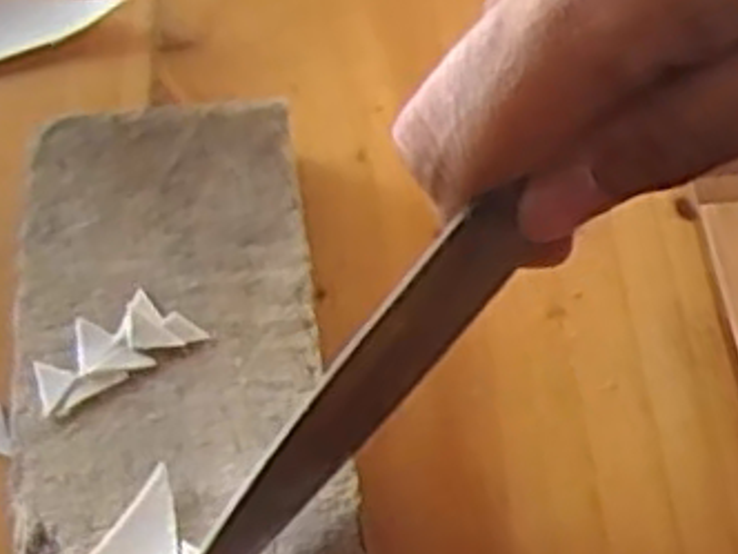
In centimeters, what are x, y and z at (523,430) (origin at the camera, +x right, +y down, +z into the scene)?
(2.7, 2.7, 21.7)

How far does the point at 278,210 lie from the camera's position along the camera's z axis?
23.5 cm

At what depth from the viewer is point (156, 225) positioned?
235 mm

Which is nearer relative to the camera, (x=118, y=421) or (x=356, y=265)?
(x=118, y=421)

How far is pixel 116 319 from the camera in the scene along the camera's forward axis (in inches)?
8.71

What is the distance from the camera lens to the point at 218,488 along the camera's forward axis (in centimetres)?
19.9

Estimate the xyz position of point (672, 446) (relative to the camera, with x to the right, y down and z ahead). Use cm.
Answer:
(5.3, 2.9, 21.3)

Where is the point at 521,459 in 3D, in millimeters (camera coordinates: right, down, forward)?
(26, 31, 212)

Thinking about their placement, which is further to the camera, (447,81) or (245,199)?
(245,199)

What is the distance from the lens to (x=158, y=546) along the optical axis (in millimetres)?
192

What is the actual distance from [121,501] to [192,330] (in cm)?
3.4

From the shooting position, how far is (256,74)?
0.928 ft

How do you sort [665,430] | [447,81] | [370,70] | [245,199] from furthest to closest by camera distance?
[370,70] > [245,199] > [665,430] > [447,81]

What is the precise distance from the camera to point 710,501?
20.6cm

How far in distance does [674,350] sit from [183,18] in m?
0.139

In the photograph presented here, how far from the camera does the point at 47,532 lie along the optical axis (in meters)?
0.196

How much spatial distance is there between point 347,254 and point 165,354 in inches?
1.93

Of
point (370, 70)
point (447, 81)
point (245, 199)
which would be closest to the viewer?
point (447, 81)

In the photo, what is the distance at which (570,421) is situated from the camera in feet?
0.714

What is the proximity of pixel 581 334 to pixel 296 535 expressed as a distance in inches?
2.74

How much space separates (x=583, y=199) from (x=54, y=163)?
104 millimetres

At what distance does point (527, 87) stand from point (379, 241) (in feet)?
0.250

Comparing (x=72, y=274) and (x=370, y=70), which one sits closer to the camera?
(x=72, y=274)
